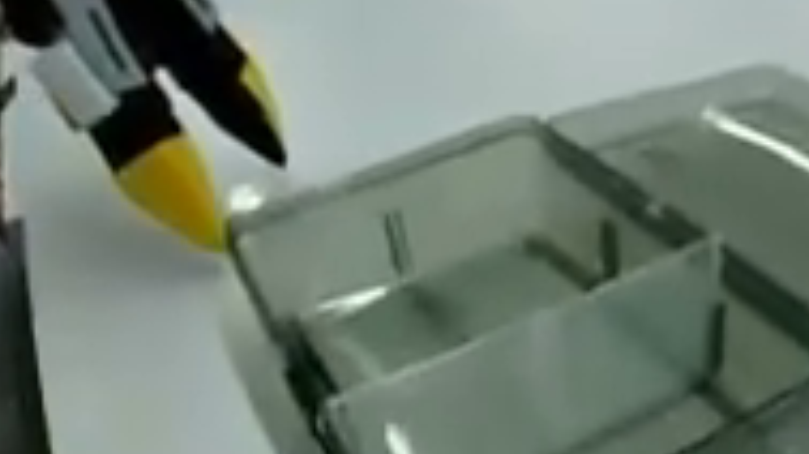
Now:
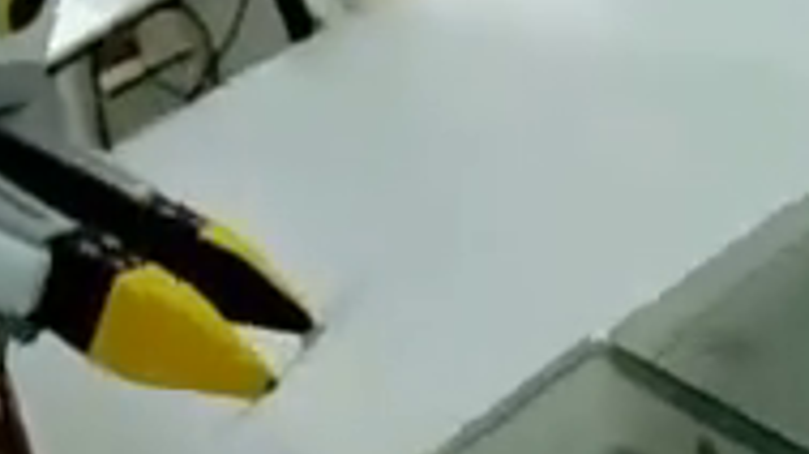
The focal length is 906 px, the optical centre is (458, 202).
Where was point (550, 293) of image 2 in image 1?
[513, 115]
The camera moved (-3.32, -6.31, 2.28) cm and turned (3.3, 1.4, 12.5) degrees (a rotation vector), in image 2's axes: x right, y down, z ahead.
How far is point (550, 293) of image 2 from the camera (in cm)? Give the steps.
Match in image 1: (513, 115)
Lens distortion: small
With the camera's turn undone = (513, 115) rotated by (-3.3, -1.4, -12.5) degrees = (476, 160)
Shift in y = 160 - 293 = -133 px
Pixels from centre = 160 - 202 = -42 px
Depth = (focal length * move down - pixels from centre * move ahead) / shift = (906 * (-6.31) - (-42) * 2.28) / (-133) = (-5716.86 - (-95.76)) / (-133) = -5621.1 / (-133) = 42.3 cm
